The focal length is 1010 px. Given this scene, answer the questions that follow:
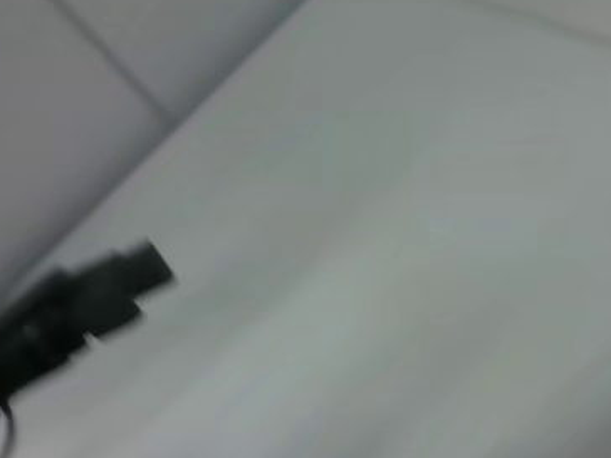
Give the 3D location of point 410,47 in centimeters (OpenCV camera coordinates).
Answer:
(7.2, -12.4, 70.7)

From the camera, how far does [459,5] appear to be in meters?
0.705

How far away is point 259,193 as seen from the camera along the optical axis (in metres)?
0.701

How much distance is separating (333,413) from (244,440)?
5.9 cm

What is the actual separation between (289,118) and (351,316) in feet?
0.688

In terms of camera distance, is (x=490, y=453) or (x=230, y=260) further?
(x=230, y=260)

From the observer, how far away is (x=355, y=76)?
2.375ft

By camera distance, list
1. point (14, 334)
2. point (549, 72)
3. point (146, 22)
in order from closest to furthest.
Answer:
point (14, 334), point (549, 72), point (146, 22)

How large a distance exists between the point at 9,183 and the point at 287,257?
25.4cm

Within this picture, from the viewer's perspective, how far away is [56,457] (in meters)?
0.644

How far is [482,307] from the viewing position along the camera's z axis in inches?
20.62

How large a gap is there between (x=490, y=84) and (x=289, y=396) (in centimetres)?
23.2

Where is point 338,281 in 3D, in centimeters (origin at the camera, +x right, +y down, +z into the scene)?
(1.9, 3.1, 60.1)

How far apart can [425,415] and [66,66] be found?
406 mm

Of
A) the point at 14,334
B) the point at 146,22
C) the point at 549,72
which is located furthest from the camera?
the point at 146,22

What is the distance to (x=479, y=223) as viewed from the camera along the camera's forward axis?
1.854 feet

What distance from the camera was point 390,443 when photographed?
1.646 feet

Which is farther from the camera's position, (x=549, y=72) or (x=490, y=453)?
(x=549, y=72)

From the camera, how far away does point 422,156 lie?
62.9cm

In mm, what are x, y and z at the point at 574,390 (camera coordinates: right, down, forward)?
(124, 74, 462)

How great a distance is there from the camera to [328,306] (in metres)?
0.592

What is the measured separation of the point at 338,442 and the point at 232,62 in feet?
1.318
